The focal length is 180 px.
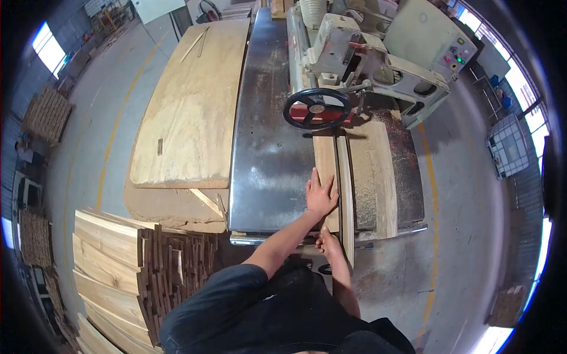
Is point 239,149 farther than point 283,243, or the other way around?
point 239,149

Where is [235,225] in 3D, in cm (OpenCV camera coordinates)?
(-16.7, 18.0, 64.8)

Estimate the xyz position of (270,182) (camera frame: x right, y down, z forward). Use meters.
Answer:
(-0.035, 0.018, 0.677)

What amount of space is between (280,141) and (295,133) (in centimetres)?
7.0

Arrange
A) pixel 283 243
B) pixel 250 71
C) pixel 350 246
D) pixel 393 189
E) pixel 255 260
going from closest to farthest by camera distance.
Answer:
1. pixel 255 260
2. pixel 283 243
3. pixel 350 246
4. pixel 393 189
5. pixel 250 71

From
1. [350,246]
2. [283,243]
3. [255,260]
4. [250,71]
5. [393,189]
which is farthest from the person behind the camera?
[250,71]

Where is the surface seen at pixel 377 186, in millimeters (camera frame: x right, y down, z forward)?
(411, 37, 685)

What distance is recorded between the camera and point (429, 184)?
1.565 m

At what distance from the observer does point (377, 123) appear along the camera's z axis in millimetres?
751

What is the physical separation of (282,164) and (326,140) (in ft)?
0.678

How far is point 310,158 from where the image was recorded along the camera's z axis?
2.289 feet

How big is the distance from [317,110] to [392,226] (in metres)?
0.553

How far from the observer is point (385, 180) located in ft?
2.234

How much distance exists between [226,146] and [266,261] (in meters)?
0.520

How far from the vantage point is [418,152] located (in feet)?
5.375

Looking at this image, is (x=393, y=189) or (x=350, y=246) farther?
(x=393, y=189)

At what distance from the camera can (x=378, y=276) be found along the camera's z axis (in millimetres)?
1342

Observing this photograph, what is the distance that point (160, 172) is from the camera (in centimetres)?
67.2

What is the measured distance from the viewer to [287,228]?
1.507 feet

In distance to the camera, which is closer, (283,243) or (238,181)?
(283,243)

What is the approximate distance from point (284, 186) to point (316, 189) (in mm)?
120

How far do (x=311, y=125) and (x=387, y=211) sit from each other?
0.467m

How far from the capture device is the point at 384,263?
53.50 inches
